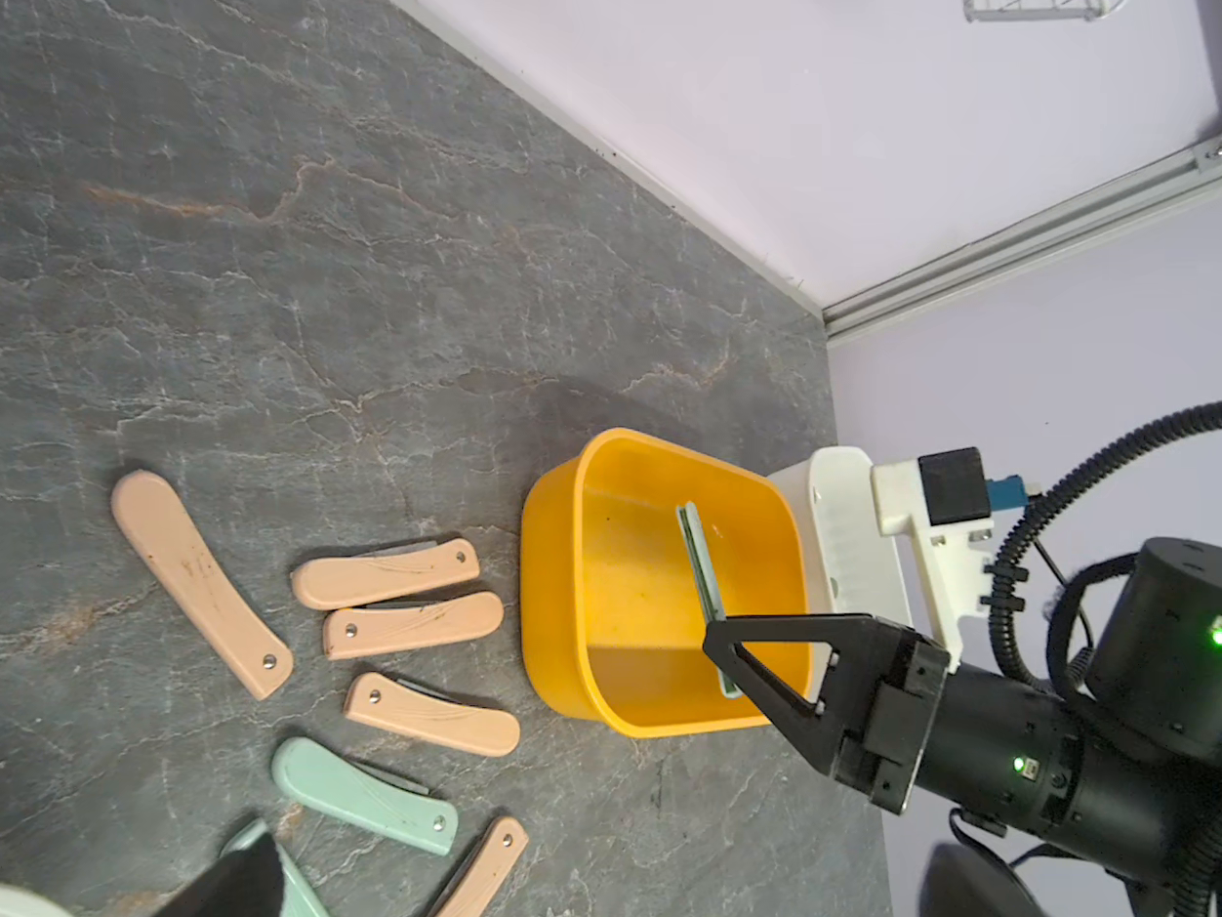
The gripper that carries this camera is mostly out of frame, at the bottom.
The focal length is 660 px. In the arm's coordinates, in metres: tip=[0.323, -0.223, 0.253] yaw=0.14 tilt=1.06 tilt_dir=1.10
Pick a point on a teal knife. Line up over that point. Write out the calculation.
Teal knife: pixel (341, 788)
Spot straight below the gripper: (145, 803)
Offset right in the picture ≈ 0.074 m
Offset up in the picture ≈ 0.003 m
Picture right, in the arm's axes = (cos(yaw), sin(yaw)) = (cos(0.14), sin(0.14)) = (0.990, 0.140)
Picture up, in the arm's axes = (-sin(yaw), cos(yaw)) = (-0.140, 0.990)
Move = offset right · picture right + offset up · picture up = 0.074 · (0.990, 0.140) + 0.003 · (-0.140, 0.990) = (0.073, 0.013) m
Target = tip + move = (0.323, -0.223) + (0.073, 0.013) = (0.396, -0.210) m
Length of the move = √(0.073² + 0.013²) = 0.074 m
Lined up before the move (within 0.02 m)? 0.074 ≥ 0.02, so no
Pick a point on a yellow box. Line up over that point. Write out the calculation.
Yellow box: pixel (620, 666)
Spot straight below the gripper: (145, 803)
Offset right in the picture ≈ 0.264 m
Offset up in the picture ≈ 0.068 m
Picture right, in the arm's axes = (cos(yaw), sin(yaw)) = (cos(0.14), sin(0.14)) = (0.990, 0.140)
Picture up, in the arm's axes = (-sin(yaw), cos(yaw)) = (-0.140, 0.990)
Move = offset right · picture right + offset up · picture up = 0.264 · (0.990, 0.140) + 0.068 · (-0.140, 0.990) = (0.252, 0.104) m
Target = tip + move = (0.323, -0.223) + (0.252, 0.104) = (0.575, -0.119) m
Length of the move = √(0.252² + 0.104²) = 0.273 m
Lined up before the move (within 0.02 m)? 0.273 ≥ 0.02, so no
